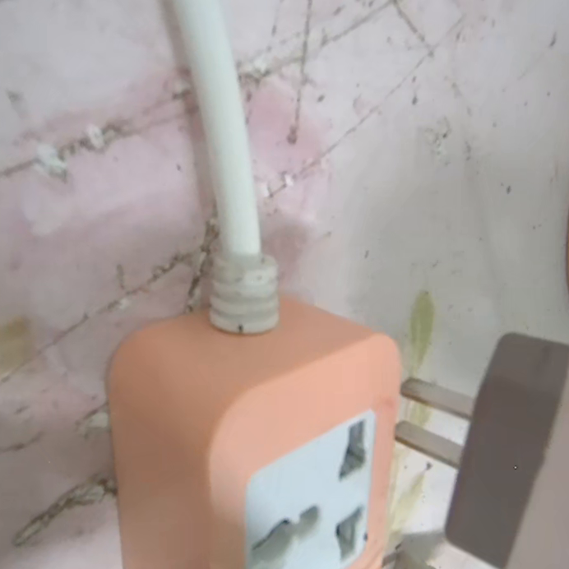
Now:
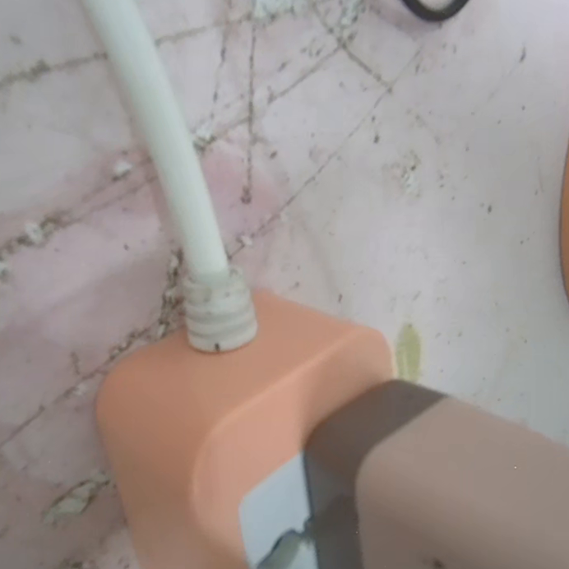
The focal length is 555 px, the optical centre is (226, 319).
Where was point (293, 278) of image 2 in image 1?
[326, 226]
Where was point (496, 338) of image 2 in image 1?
[501, 319]
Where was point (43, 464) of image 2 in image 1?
[82, 374]
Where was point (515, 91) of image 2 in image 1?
[542, 76]
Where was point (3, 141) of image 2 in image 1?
[76, 39]
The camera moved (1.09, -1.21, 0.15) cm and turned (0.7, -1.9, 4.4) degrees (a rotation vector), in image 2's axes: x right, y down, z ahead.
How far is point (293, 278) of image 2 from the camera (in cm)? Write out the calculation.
Match in image 1: (326, 226)
Lens distortion: small, but non-square pixels can throw off triangulation
Depth: about 13.0 cm
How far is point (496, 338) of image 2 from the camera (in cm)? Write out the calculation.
Match in image 1: (501, 319)
Lens distortion: small
Corrected for the turn = (501, 319) rotated by (-0.7, 1.9, -4.4) degrees = (524, 304)
Shift in y = 304 - 338 = -34 px
Pixels from centre = 304 - 319 = -15 px
Depth = (focal length * move down - pixels from centre * move ahead) / shift = (555 * (-1.21) - (-15) * 0.15) / (-34) = (-671.55 - (-2.25)) / (-34) = -669.3 / (-34) = 19.7 cm
